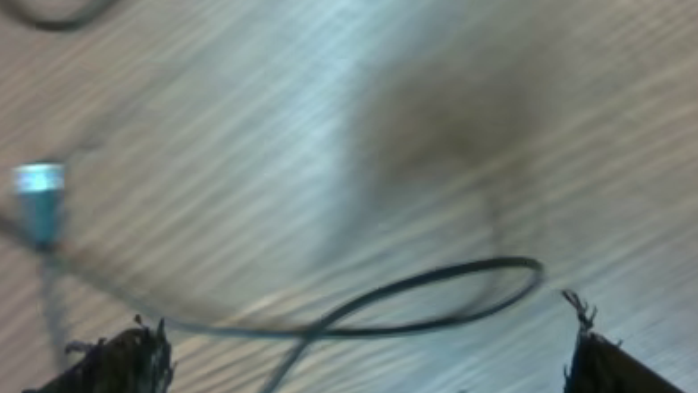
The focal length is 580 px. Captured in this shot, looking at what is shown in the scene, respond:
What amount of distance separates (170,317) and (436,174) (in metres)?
0.153

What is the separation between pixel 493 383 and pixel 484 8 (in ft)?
0.599

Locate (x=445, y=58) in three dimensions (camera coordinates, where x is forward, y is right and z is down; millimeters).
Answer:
(258, 44, -63)

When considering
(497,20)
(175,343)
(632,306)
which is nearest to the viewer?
(497,20)

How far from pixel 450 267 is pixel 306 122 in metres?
0.098

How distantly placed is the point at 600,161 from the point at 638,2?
0.073m

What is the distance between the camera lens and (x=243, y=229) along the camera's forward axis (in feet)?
0.944

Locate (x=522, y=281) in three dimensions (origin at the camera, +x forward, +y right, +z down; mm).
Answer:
(280, 84, 41)

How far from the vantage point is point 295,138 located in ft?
0.900

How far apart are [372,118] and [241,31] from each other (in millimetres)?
73

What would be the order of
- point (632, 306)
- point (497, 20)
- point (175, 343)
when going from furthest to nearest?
point (175, 343)
point (632, 306)
point (497, 20)

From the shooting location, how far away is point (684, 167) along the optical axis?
0.850 ft

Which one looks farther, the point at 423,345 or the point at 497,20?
the point at 423,345

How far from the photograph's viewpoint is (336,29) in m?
0.260

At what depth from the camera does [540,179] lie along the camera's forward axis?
26.7cm

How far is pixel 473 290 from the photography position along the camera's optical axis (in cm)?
28.3

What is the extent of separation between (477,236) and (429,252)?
24mm

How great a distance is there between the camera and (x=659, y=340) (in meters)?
0.280

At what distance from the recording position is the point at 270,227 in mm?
286

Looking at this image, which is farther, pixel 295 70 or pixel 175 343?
pixel 175 343

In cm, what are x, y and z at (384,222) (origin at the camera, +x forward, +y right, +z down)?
(28.0, 1.8, 1.2)

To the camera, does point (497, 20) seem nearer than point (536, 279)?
Yes

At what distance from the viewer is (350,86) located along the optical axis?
266 mm
